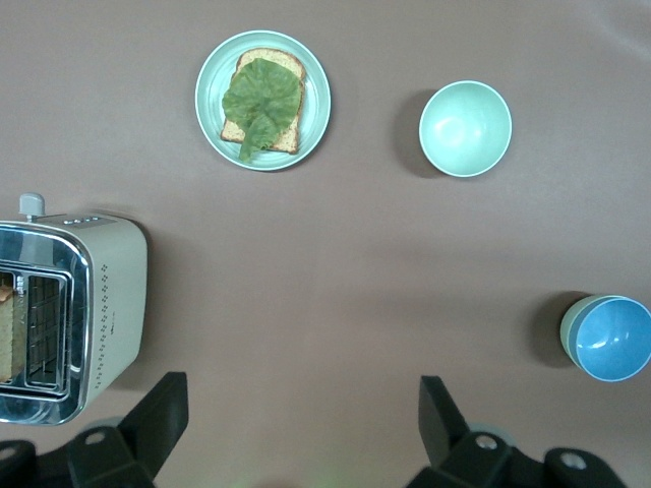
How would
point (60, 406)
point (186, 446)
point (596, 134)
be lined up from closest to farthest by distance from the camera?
point (60, 406) → point (596, 134) → point (186, 446)

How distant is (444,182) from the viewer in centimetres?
63.0

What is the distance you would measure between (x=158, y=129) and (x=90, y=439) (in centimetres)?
58.7

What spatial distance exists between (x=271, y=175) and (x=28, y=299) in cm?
35.4

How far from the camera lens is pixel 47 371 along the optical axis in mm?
489

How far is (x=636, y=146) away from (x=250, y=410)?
2.536ft

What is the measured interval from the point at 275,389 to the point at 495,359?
385 mm

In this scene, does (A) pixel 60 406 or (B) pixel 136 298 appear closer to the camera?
(A) pixel 60 406

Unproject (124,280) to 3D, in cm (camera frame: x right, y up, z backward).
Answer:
(-28.4, -4.4, -54.5)

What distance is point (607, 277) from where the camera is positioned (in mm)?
663

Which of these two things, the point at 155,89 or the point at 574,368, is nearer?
the point at 155,89

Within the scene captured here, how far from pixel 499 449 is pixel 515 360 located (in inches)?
25.95

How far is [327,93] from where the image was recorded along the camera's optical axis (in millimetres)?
583

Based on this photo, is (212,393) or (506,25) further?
(212,393)

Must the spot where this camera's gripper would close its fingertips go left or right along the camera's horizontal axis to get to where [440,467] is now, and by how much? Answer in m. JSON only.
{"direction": "right", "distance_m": 0.036}

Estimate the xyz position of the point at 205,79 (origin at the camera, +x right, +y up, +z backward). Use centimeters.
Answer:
(-18.1, 24.9, -57.9)

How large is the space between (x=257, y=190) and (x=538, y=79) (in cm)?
47.2

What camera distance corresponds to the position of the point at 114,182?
0.61m

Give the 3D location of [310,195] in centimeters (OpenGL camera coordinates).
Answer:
(-2.9, 8.4, -62.7)

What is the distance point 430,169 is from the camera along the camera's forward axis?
626 millimetres

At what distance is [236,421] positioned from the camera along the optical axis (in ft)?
2.23

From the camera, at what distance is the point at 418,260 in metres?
0.65

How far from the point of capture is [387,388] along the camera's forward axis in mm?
681

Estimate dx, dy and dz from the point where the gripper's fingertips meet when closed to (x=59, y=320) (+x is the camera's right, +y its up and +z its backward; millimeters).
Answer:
(-313, -25, -304)

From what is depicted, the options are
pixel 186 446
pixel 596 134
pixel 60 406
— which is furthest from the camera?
pixel 186 446

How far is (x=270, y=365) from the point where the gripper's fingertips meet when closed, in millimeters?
529

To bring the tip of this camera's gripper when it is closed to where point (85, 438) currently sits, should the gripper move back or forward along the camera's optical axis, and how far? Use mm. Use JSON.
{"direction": "back", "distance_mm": 60}
